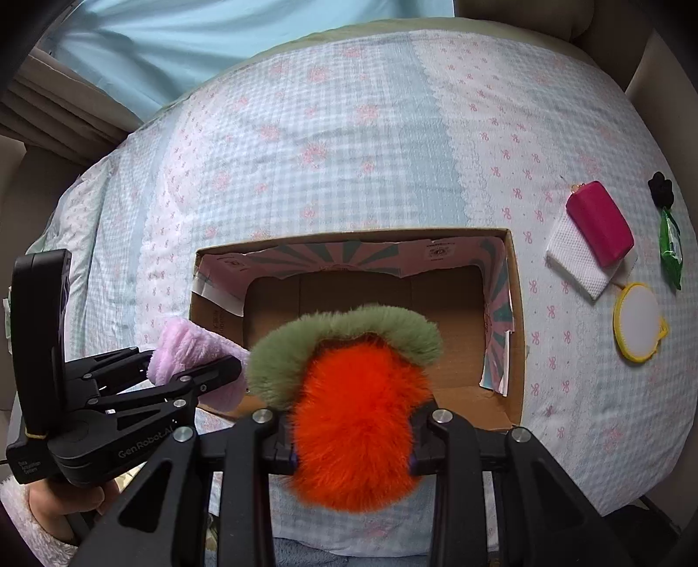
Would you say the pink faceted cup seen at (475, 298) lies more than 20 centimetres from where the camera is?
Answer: Not visible.
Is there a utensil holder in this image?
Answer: No.
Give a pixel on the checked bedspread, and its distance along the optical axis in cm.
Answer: (349, 153), 34.0 centimetres
